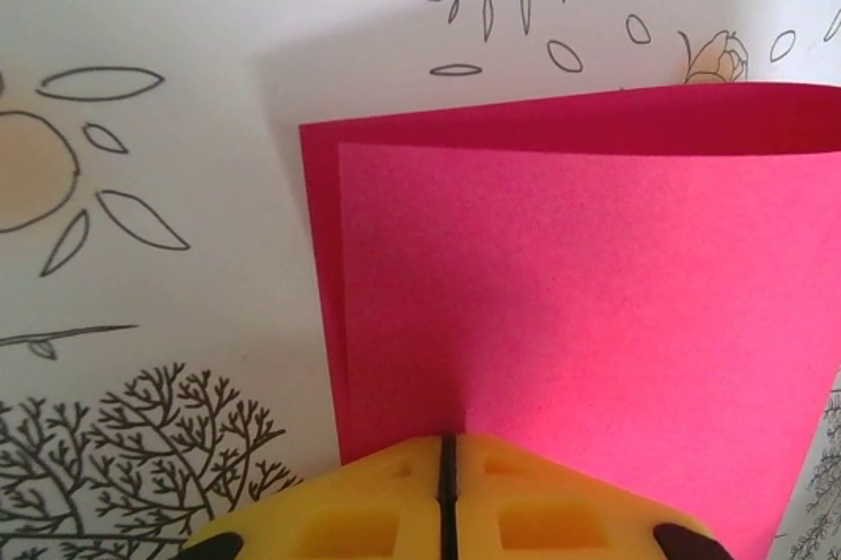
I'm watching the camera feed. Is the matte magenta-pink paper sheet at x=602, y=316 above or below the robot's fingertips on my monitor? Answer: above
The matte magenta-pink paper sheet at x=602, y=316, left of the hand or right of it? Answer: right
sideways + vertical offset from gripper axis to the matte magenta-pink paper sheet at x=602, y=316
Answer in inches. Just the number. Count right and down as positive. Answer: [0.9, -0.9]
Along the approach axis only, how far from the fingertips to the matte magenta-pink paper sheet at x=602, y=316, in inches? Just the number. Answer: 0.3
